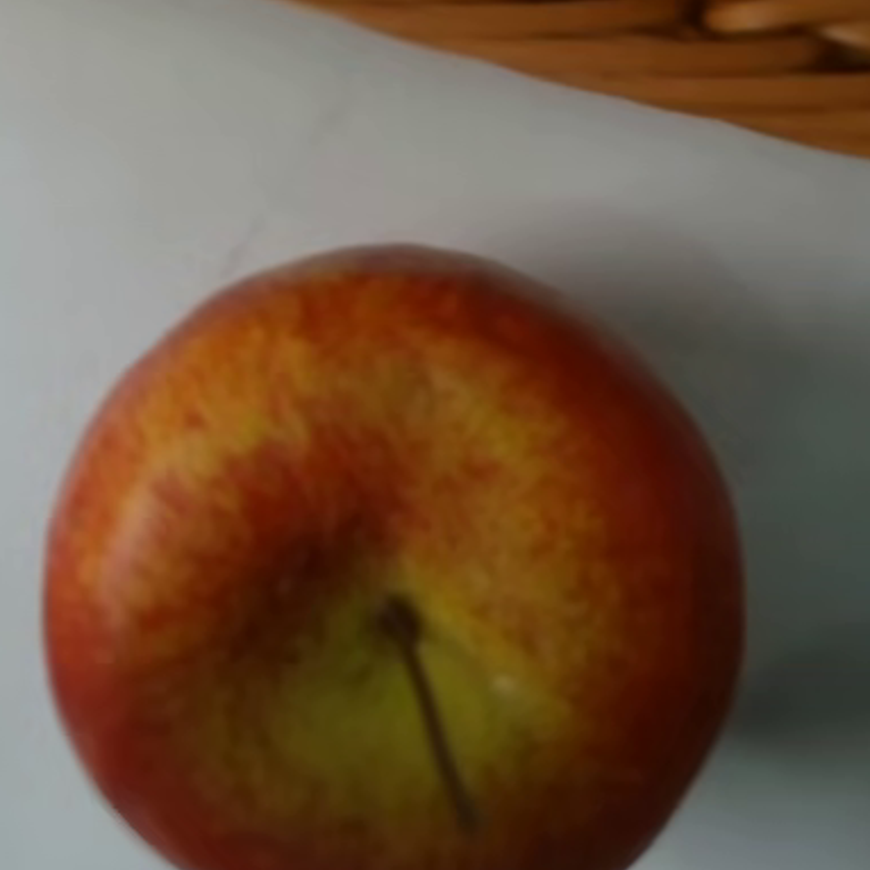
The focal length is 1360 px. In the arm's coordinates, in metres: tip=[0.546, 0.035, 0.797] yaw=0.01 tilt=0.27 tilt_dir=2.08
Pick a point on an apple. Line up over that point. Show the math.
Apple: pixel (391, 564)
Going straight down, the gripper lands at: (377, 629)
Gap right in the image: about 0.001 m
Gap up in the image: about 0.006 m
Image right, in the arm's axes = (cos(yaw), sin(yaw)) = (cos(0.01), sin(0.01)) = (1.000, 0.010)
Image up, in the arm's axes = (-sin(yaw), cos(yaw)) = (-0.010, 1.000)
Move = gap right * image right + gap up * image up = 0.001 * (1.000, 0.010) + 0.006 * (-0.010, 1.000) = (0.001, 0.006) m
New position = tip + move = (0.546, 0.035) + (0.001, 0.006) = (0.547, 0.041) m
Length of the move = sqrt(0.001^2 + 0.006^2) = 0.006 m
Lined up already (within 0.02 m)? 0.006 < 0.02, so yes
